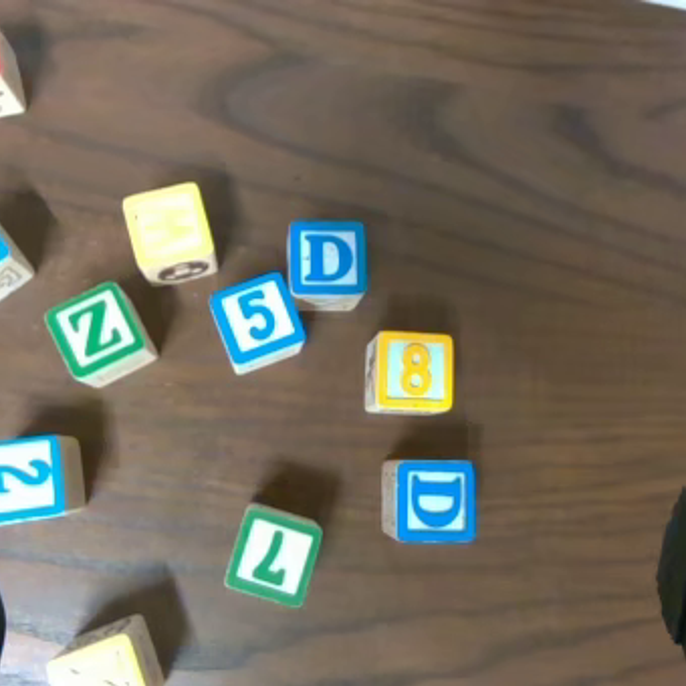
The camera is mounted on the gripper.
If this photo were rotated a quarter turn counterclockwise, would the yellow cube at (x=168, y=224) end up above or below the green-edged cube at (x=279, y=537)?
Below.
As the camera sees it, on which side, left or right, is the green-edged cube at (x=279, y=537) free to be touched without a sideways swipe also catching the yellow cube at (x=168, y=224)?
Right.
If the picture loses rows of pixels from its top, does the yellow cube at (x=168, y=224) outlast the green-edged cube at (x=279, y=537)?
No.
